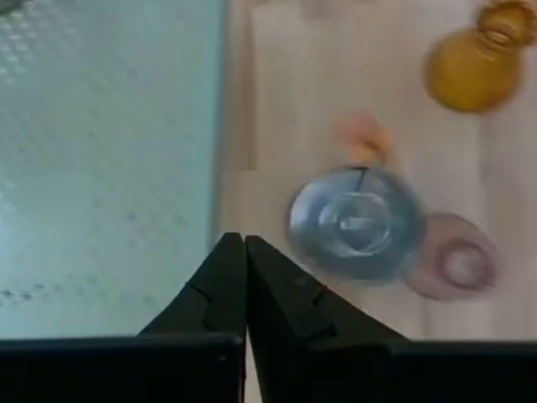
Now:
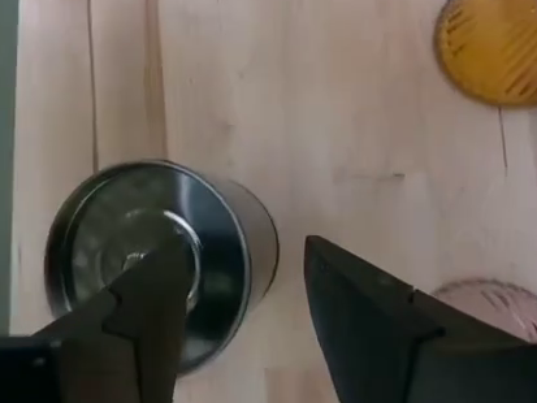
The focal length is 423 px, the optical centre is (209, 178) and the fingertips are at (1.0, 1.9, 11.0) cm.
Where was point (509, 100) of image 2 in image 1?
[467, 108]
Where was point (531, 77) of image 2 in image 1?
[477, 96]
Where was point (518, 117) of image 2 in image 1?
[472, 119]
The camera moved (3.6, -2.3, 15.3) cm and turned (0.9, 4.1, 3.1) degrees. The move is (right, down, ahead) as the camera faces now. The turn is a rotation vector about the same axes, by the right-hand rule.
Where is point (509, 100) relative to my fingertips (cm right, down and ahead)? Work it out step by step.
In image 1: (467, 108)
Lens distortion: small
Without the rotation = (467, 108) rotated by (-0.9, -4.1, -3.1) degrees = (423, 105)
Parallax in x = 423 - 509 = -86 px
Pixels from centre = 423 - 209 = 214 px
Depth = (focal length * move right - pixels from centre * move ahead) / parallax = (423 * 3.6 - 214 * 15.3) / (-86) = (1522.8 - 3274.2) / (-86) = -1751.4 / (-86) = 20.4 cm
Right of the camera ≈ 14.7 cm
Down from the camera ≈ -3.8 cm
Offset = (right, down, depth) - fingertips = (14.7, -3.8, 20.4) - (1.0, 1.9, 11.0) = (13.7, -5.7, 9.4) cm
Would the fingertips close on that exact spot? no
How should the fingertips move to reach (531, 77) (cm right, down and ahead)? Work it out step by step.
In image 1: (477, 96)
Lens distortion: small
Without the rotation = (477, 96) rotated by (-0.9, -4.1, -3.1) degrees = (431, 93)
Parallax in x = 431 - 531 = -100 px
Pixels from centre = 431 - 209 = 222 px
Depth = (focal length * move right - pixels from centre * move ahead) / parallax = (423 * 3.6 - 222 * 15.3) / (-100) = (1522.8 - 3396.6) / (-100) = -1873.8 / (-100) = 18.7 cm
Right of the camera ≈ 14.4 cm
Down from the camera ≈ -4.6 cm
Offset = (right, down, depth) - fingertips = (14.4, -4.6, 18.7) - (1.0, 1.9, 11.0) = (13.4, -6.5, 7.7) cm
Would the fingertips close on that exact spot? no
